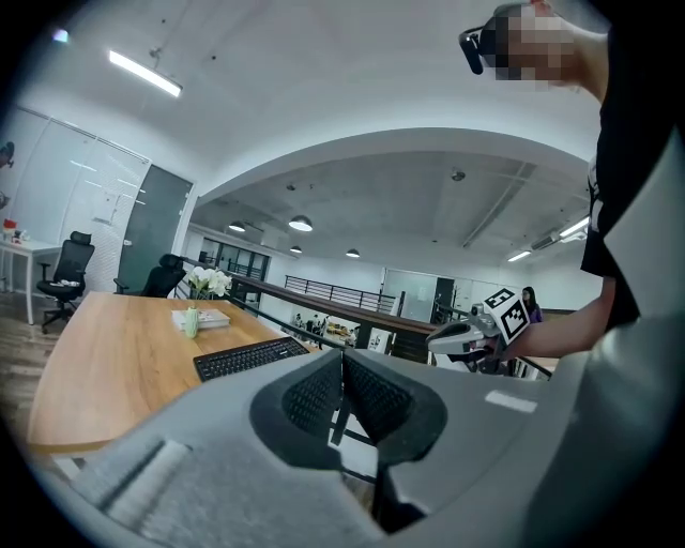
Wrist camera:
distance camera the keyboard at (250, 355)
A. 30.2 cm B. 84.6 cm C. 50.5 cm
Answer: C.
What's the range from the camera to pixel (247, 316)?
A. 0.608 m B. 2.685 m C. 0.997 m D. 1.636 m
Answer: C.
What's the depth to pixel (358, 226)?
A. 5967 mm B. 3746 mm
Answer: A.
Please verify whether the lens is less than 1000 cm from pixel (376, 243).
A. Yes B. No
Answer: A.
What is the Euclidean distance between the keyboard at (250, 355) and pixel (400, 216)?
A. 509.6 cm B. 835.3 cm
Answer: A.
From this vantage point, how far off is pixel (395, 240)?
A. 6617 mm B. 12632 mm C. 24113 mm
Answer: A.
